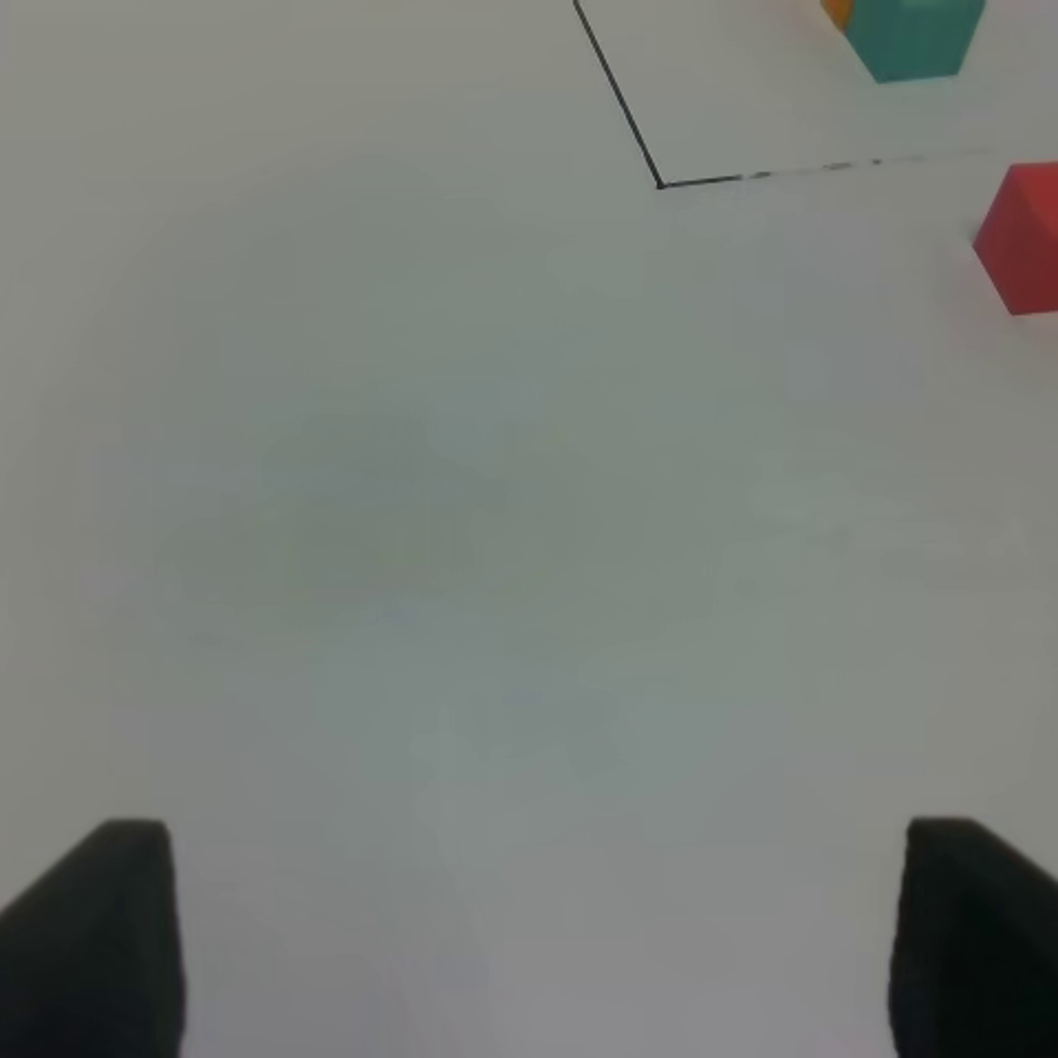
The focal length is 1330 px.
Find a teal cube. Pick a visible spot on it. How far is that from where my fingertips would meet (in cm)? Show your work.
Where the fingertips would meet: at (551, 863), depth ≈ 12.4 cm
Teal cube: at (902, 38), depth ≈ 56.0 cm
Forward = object depth − fingertip depth = 56.0 − 12.4 = 43.6 cm
Right of the fingertips ≈ 15.8 cm
Down from the fingertips ≈ -23.7 cm
Straight-line distance = √(forward² + right² + down²) = √(43.6² + 15.8² + (-23.7)²) = 52.1 cm
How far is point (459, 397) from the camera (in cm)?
45.8
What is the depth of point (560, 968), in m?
0.342
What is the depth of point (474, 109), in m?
0.552
